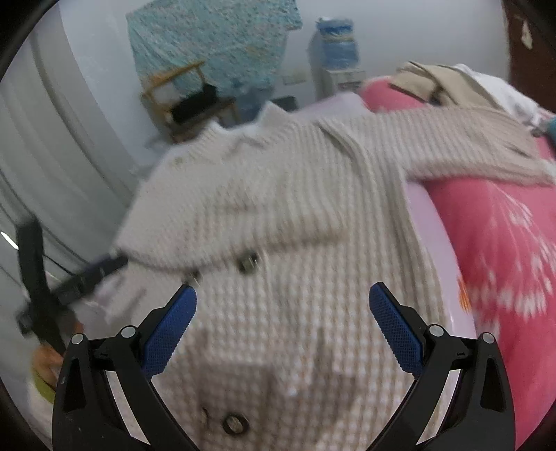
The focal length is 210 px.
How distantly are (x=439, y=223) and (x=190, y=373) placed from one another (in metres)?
0.29

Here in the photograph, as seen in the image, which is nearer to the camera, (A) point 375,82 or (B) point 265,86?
(A) point 375,82

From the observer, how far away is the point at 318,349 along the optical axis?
0.463 ft

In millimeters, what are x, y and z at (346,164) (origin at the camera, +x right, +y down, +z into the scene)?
(76, -76, 241)

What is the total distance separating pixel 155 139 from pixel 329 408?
188.3cm

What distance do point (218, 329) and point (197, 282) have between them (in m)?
0.06

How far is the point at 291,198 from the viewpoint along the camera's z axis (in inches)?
8.96

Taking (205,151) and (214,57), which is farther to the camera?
(214,57)

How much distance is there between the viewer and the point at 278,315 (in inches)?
6.42

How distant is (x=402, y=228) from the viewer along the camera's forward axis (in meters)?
0.17

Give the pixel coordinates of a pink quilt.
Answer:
(497, 243)

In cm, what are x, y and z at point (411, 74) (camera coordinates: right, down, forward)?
(30.7, -36.7, 34.2)

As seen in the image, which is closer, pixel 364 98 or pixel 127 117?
pixel 364 98

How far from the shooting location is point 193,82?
1.29 m

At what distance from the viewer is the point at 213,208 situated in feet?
0.82

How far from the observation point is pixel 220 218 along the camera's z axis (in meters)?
0.23

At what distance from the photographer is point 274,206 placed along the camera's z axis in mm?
225

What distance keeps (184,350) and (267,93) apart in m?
1.72
